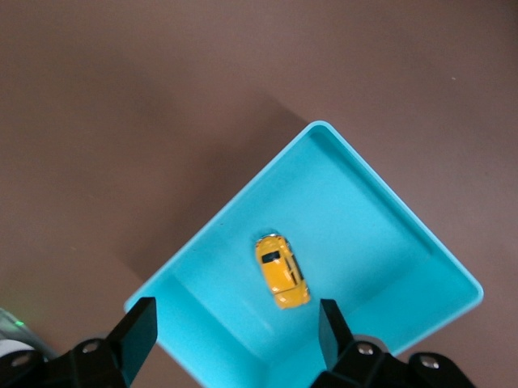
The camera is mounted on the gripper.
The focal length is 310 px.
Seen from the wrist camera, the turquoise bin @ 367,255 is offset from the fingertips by 155 mm to the right.
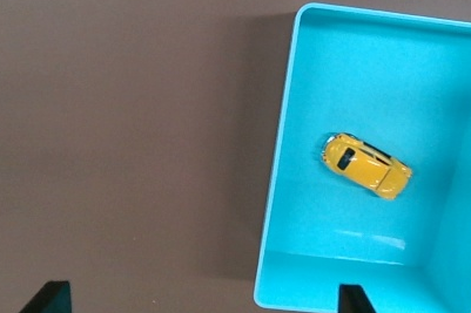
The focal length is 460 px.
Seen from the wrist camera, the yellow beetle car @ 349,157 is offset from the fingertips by 138 mm to the right.
